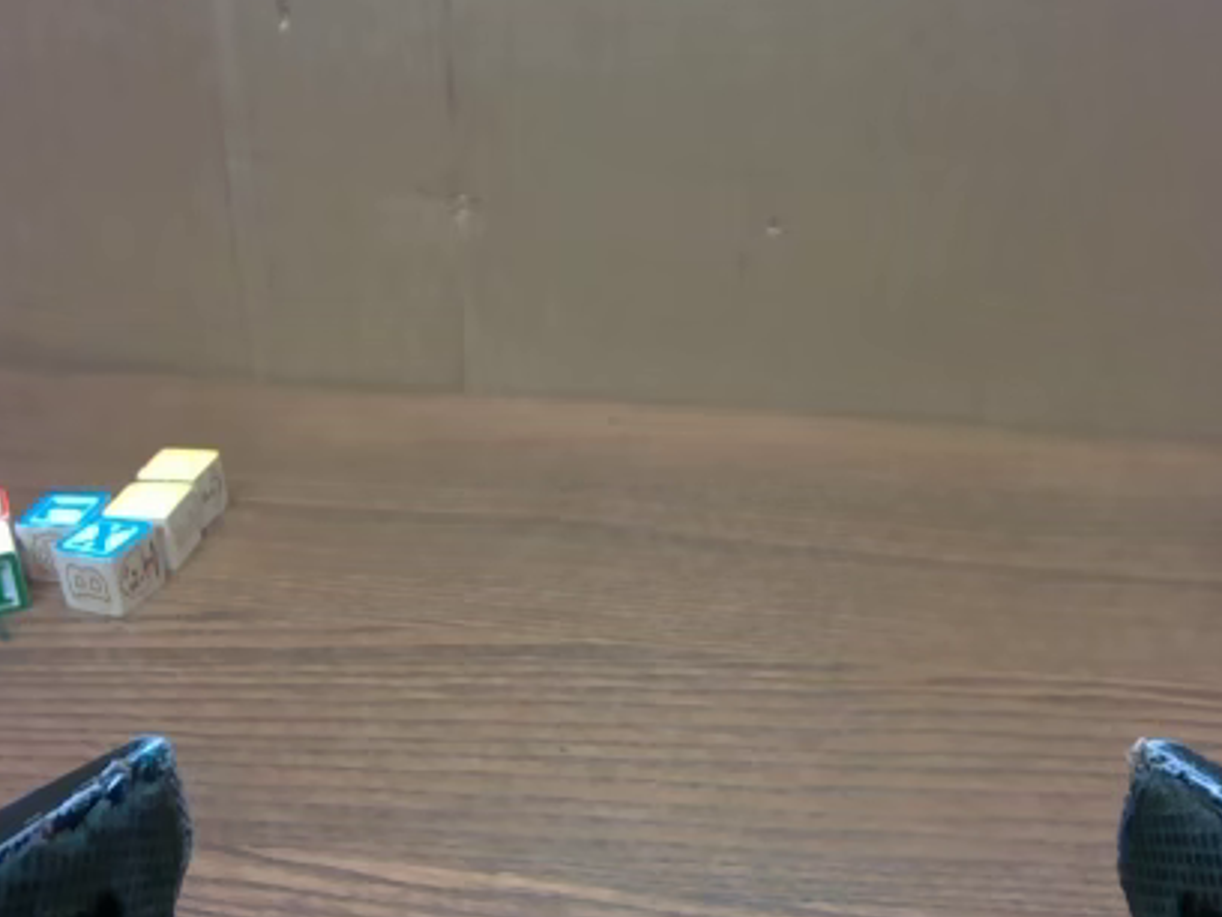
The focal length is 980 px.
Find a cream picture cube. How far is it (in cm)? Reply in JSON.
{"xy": [154, 501], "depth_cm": 44.1}
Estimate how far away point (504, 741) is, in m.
0.356
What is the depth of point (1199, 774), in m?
0.083
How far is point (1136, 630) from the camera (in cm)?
42.8
